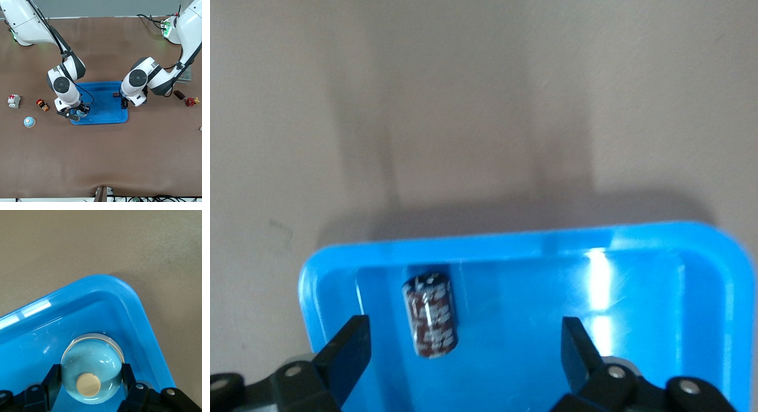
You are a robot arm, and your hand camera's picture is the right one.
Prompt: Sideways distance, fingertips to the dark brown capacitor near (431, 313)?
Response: Looks like 2.4 centimetres to the left.

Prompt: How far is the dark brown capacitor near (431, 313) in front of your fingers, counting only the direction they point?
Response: 3.9 centimetres.

